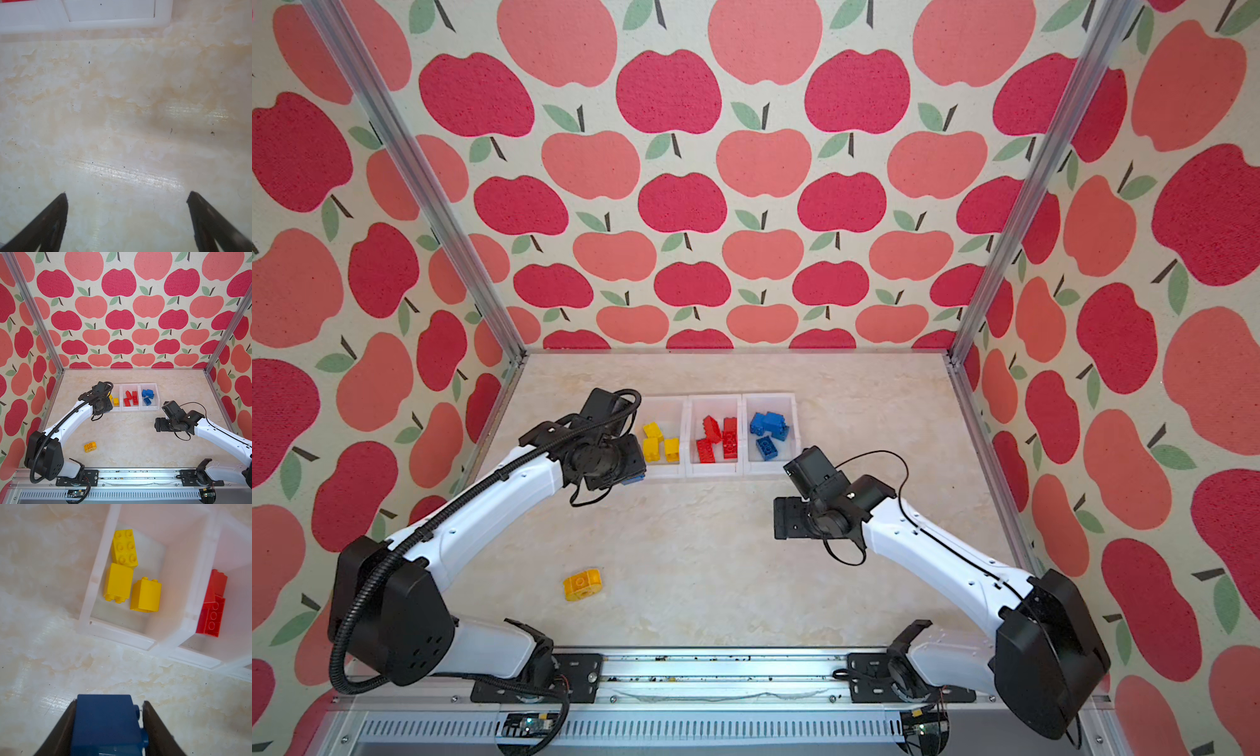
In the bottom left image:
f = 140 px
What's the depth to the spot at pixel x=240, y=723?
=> 0.333 meters
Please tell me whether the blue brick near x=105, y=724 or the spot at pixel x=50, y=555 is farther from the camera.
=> the spot at pixel x=50, y=555
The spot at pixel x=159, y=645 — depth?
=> 0.195 meters
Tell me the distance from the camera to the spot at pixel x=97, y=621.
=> 0.170 meters
